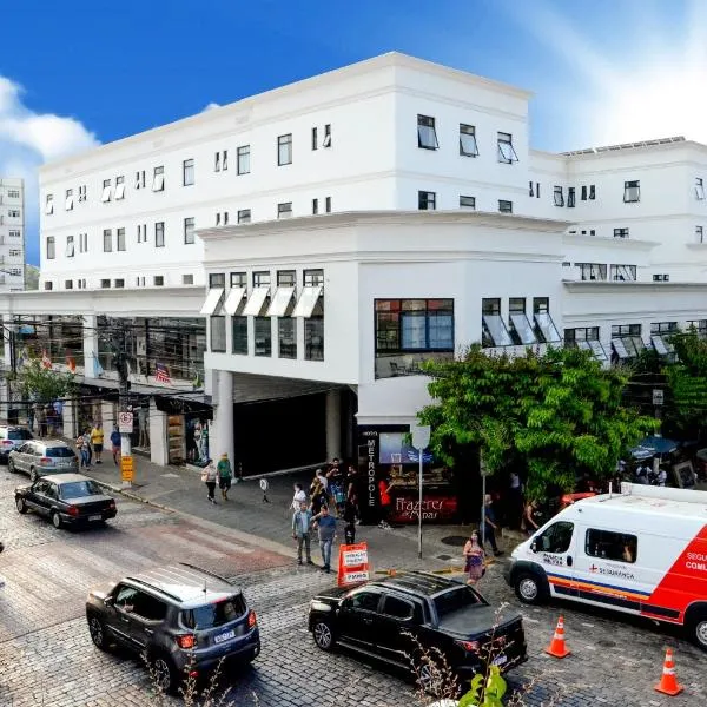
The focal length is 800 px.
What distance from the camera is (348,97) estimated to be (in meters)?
29.4

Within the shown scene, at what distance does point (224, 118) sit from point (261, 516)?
62.2 ft

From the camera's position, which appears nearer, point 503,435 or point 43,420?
point 503,435

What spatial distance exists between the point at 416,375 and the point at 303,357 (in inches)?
147

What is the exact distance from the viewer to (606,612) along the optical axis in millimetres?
16281

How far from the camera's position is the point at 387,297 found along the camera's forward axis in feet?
78.1

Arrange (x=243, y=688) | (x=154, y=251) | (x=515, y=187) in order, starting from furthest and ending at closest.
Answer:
(x=154, y=251), (x=515, y=187), (x=243, y=688)

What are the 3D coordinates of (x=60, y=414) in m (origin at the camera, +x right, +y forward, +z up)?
(-15.33, 41.72, -3.18)

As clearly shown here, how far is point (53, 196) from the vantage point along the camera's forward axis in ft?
160

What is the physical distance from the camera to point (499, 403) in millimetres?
21406

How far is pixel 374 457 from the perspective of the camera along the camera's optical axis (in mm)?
23703

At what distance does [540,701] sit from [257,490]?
55.7 feet

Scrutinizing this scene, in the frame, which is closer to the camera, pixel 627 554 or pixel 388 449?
pixel 627 554

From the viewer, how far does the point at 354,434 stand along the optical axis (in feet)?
106

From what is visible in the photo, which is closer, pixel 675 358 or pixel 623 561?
pixel 623 561

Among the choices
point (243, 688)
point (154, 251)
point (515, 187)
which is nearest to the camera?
point (243, 688)

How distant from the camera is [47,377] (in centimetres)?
3731

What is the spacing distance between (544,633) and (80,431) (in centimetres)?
3067

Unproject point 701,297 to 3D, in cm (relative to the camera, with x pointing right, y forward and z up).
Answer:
(1676, 3834, 269)

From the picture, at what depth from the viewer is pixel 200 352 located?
104 ft

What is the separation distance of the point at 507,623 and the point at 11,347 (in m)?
38.6

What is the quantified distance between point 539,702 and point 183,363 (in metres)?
22.8

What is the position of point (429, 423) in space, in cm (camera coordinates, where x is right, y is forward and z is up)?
(212, 2225, -196)
